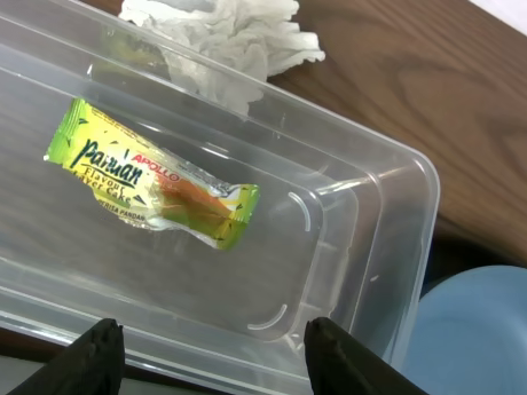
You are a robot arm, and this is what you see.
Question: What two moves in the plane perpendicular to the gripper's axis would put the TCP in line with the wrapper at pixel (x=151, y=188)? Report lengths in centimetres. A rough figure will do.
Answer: Move 4 cm left and 2 cm down.

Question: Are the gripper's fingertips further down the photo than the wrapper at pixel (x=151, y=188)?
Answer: Yes.

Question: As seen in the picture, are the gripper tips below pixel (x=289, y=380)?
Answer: No.

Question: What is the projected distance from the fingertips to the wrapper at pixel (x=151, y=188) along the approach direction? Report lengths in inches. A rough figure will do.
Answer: Roughly 6 in.

